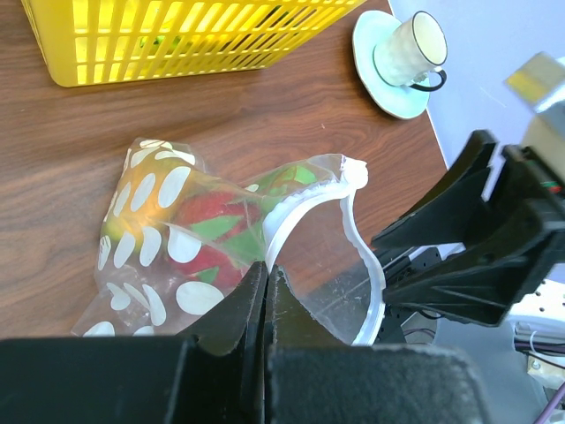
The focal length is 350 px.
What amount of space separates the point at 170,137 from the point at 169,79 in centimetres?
7.0

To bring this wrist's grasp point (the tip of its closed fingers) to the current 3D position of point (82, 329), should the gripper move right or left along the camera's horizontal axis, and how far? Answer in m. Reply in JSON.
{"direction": "left", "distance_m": 0.180}

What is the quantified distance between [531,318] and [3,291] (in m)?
0.55

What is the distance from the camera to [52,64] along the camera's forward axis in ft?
0.94

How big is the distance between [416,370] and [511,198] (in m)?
0.23

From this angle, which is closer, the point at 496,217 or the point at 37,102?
the point at 496,217

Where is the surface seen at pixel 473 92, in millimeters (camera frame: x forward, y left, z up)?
(648, -353, 233)

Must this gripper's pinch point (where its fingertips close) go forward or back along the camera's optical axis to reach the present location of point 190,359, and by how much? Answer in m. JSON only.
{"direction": "back", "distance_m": 0.114}

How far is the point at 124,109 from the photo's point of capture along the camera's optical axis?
14.26 inches

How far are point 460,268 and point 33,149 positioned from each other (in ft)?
1.21

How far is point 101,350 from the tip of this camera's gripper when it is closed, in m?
0.12

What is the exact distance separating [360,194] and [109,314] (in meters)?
0.38

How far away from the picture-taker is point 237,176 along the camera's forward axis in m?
0.43

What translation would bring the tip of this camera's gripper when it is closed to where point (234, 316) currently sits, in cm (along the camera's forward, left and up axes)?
(-5.8, 0.6, -0.2)

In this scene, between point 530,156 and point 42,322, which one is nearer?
point 530,156

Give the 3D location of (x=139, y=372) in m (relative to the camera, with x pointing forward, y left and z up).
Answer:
(0.033, 0.014, -0.015)

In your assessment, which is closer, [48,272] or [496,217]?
[496,217]

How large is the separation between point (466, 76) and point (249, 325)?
72.3cm

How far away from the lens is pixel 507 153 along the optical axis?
23.4cm

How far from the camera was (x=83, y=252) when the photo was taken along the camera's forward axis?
0.32 meters

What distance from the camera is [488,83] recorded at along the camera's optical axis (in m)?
0.62

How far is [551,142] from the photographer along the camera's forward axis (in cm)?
20.4

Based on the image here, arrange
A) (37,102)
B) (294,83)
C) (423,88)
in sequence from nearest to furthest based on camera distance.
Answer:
(37,102), (294,83), (423,88)

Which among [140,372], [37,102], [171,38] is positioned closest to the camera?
[140,372]

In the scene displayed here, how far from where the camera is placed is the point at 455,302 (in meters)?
0.24

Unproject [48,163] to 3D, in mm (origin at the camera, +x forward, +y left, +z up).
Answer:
(319, 224, 48)

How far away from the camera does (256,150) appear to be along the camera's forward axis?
446mm
